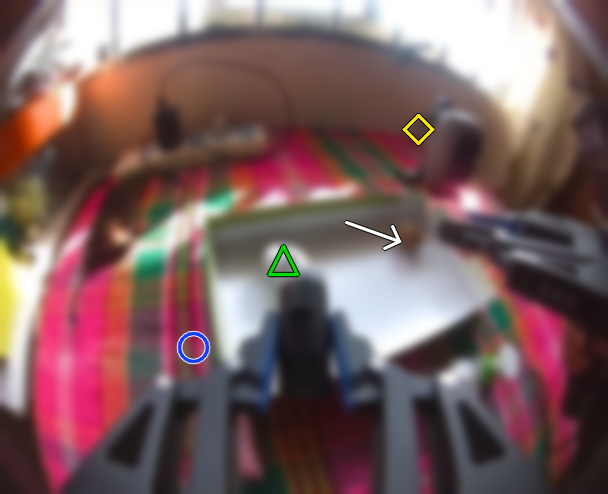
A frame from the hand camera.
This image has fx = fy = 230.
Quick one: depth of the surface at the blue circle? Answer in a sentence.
Measured from the camera, the surface at the blue circle is 0.15 m away.
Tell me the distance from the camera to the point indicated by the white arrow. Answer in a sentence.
The distance from the camera to the point indicated by the white arrow is 0.22 m.
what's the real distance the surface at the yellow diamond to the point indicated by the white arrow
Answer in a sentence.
The real-world distance between the surface at the yellow diamond and the point indicated by the white arrow is approximately 0.44 m.
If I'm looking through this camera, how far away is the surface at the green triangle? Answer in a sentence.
The distance between the lens and the surface at the green triangle is 0.18 m.
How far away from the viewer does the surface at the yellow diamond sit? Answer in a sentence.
Looking through the camera, the surface at the yellow diamond is about 0.48 m away.
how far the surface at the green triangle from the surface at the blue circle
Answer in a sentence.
A straight line from the surface at the green triangle to the surface at the blue circle would be 0.10 m long.
